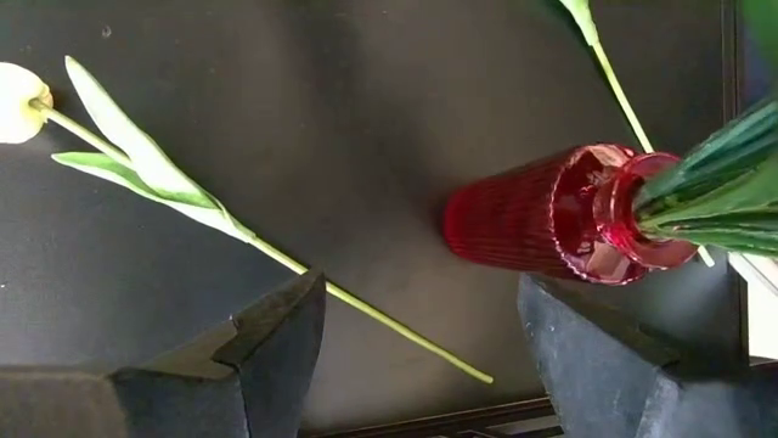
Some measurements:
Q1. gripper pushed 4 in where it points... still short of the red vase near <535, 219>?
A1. No.

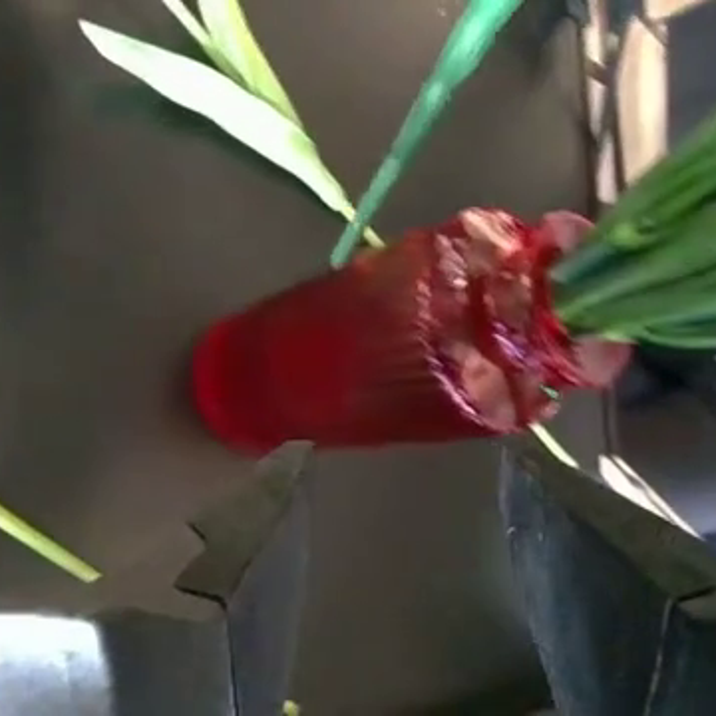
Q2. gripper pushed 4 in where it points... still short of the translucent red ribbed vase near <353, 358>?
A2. No.

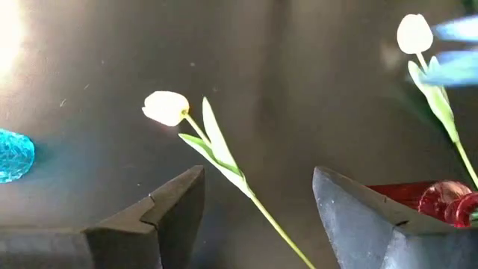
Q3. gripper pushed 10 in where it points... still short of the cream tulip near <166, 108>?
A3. No.

